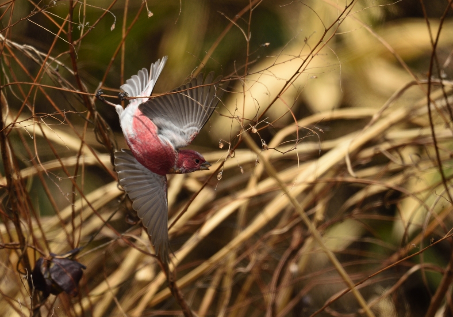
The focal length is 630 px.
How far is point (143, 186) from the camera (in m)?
0.633
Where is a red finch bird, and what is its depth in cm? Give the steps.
Location: (162, 143)
Edge pixels: (156, 254), (165, 56)
Size in pixels = √((165 - 156)² + (254 - 56)²) = 198 px
Physical size ≈ 19.5 cm
Depth = focal length × physical size / size in pixels = 630 × 19.5 / 198 = 62.0 cm
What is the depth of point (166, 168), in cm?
61.7
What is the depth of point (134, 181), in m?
0.629
